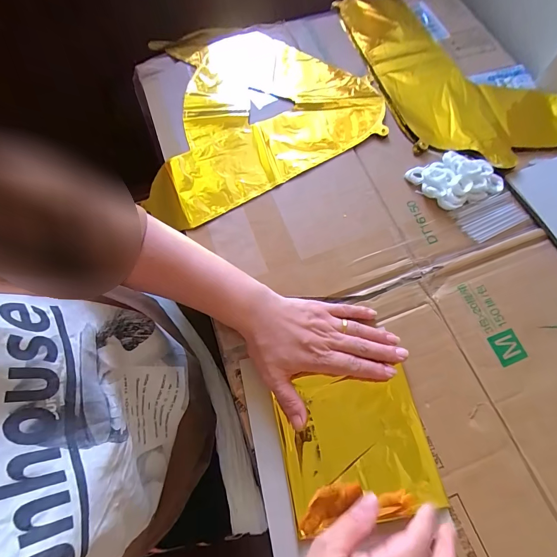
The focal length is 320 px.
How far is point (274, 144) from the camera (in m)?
0.446
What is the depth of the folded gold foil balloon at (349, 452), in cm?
31.1
